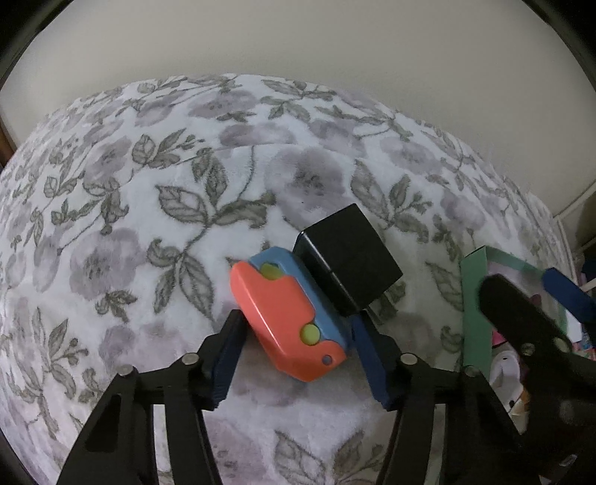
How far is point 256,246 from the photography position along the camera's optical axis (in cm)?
14.2

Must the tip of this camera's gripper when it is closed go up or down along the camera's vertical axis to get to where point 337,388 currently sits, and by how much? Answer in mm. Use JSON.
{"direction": "down", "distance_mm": 41}

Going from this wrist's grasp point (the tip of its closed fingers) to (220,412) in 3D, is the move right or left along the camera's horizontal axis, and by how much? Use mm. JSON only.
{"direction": "left", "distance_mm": 42}

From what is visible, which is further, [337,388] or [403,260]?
[403,260]

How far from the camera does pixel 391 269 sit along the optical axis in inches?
4.71

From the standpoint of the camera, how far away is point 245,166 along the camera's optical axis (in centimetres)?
16.1

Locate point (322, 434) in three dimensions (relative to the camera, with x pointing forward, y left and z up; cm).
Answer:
(10.2, -1.4, -10.2)

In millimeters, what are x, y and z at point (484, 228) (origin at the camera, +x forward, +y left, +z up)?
(183, -201, 30)

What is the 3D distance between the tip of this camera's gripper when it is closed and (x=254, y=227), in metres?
0.063

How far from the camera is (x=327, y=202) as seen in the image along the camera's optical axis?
0.162 meters

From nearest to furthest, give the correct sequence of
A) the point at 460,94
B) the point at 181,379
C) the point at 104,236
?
the point at 181,379
the point at 104,236
the point at 460,94

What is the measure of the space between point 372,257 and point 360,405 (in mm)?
88

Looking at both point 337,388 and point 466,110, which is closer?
point 337,388

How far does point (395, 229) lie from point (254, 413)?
6.15 inches

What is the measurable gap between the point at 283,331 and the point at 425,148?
252 millimetres

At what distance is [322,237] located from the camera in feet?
0.385

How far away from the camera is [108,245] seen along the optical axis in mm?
127

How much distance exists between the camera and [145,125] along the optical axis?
0.179 meters

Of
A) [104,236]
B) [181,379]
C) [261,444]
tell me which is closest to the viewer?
[181,379]

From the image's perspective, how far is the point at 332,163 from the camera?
17.0 cm

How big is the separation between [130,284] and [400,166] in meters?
0.244

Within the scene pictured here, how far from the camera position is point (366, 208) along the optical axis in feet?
0.542

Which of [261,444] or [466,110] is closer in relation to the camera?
[261,444]

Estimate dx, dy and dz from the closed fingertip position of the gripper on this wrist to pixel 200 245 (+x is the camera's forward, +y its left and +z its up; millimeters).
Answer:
(7, 62, 42)

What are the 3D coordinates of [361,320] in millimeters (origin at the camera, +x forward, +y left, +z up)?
(106, -32, -31)

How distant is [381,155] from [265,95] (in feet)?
0.487

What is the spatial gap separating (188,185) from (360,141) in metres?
0.162
